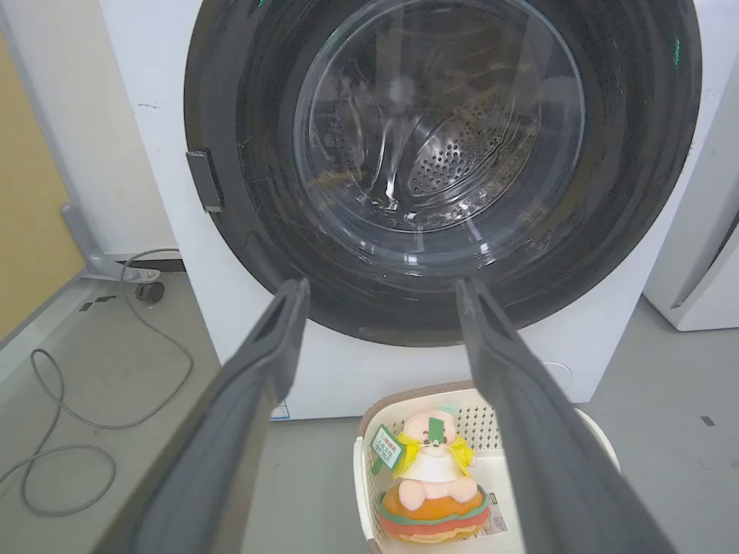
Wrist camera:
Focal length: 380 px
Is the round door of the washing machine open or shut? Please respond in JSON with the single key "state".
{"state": "shut"}
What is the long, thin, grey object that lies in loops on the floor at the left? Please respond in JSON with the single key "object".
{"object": "cable"}
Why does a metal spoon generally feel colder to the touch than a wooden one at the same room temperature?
Metal conducts heat away from the skin more quickly than wood does.
Where along the depth axis is the door at (617, 154), counting from the camera?
14.0 inches
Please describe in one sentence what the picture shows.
Two gripper fingers extend towards a white front-loading machine with a round dark-rimmed door, below which a pale basket holding a colourful toy figure rests on a grey floor.
Tell me the distance between the camera and the spot at pixel (626, 89).
12.6 inches
